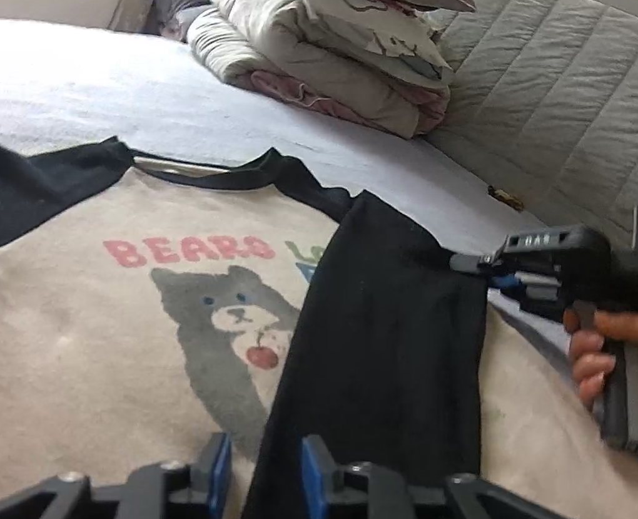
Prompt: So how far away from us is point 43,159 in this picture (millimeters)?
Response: It's about 293 millimeters away.

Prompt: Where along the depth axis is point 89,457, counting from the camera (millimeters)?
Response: 124 millimeters or so.

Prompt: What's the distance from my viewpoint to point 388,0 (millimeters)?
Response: Maybe 896 millimeters.

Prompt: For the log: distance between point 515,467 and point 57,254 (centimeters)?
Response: Roughly 25.5 centimeters in a straight line.

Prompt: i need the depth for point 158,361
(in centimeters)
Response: Looks like 17.5 centimeters.

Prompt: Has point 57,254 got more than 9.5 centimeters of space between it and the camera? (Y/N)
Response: Y.

